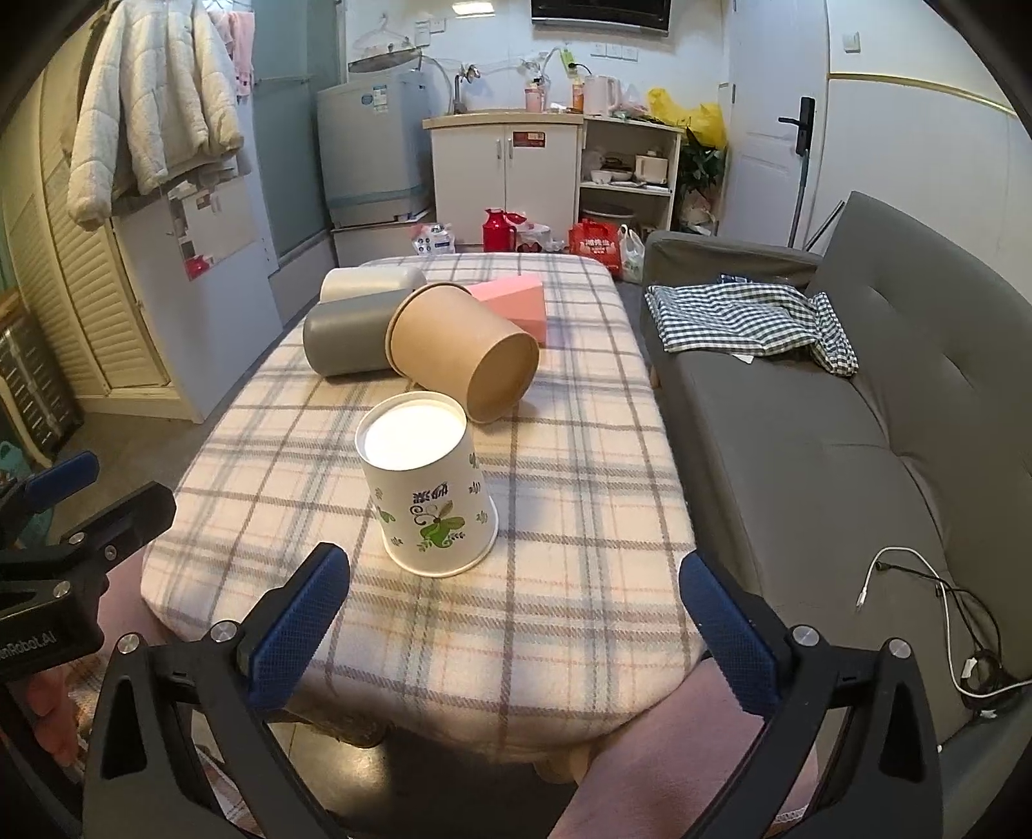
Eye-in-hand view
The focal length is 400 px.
**Pulling the grey cylinder near (346, 333) to centre it in the picture: is the trailing edge its right or left side?
1. left
2. right**
1.

**If the camera were focused on the white cylinder near (435, 511), would switching to the grey cylinder near (346, 333) mean focusing farther away?
1. no
2. yes**
2.

